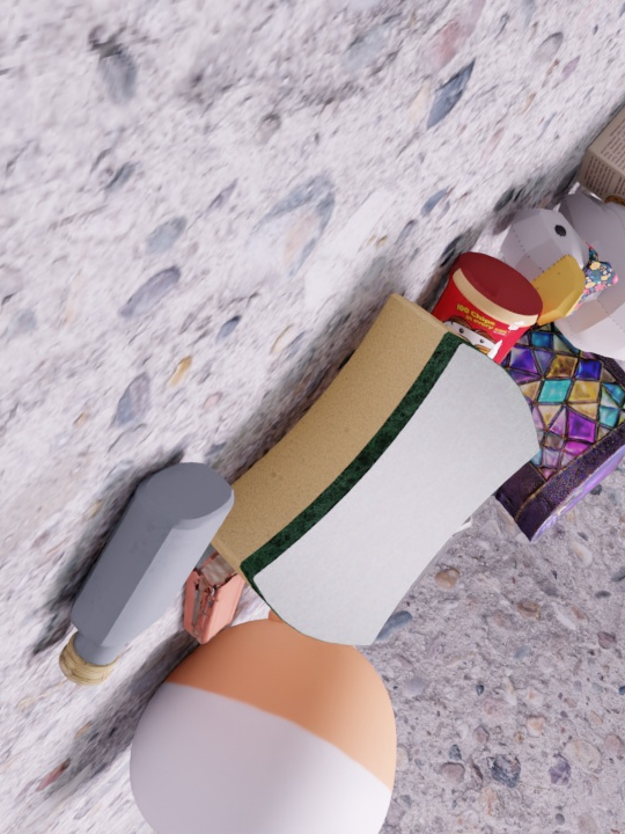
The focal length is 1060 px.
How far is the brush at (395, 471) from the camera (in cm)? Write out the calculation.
Opposite edges: (484, 353), (271, 609)
Real size across the line of sight ≈ 25.8 cm
Size in pixels = √((484 − 271)² + (609 − 353)²) = 333 px
Distance = focal length × real size ÷ size in pixels = 1060 × 25.8 ÷ 333 = 82.1 cm
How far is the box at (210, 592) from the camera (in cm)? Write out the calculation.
Opposite edges: (184, 630), (239, 574)
Real size across the line of sight ≈ 6.7 cm
Size in pixels = √((239 − 184)² + (630 − 574)²) = 78 px
Distance = focal length × real size ÷ size in pixels = 1060 × 6.7 ÷ 78 = 91.1 cm
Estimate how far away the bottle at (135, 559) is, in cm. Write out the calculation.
Opposite edges: (203, 463), (74, 682)
Real size across the line of sight ≈ 15.8 cm
Size in pixels = √((203 − 74)² + (682 − 463)²) = 254 px
Distance = focal length × real size ÷ size in pixels = 1060 × 15.8 ÷ 254 = 65.9 cm
